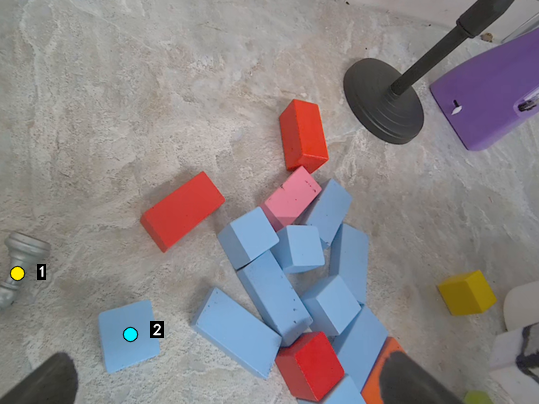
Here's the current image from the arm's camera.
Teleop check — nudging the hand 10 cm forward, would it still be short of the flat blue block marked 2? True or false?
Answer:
False
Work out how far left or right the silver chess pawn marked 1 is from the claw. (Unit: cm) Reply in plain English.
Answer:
The sideways correction needed to align the end effector with the silver chess pawn marked 1 is 12.2 cm to the left.
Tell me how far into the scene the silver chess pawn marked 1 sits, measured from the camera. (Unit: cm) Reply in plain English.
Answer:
The depth of the silver chess pawn marked 1 is 18.4 cm.
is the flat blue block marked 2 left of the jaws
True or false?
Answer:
True
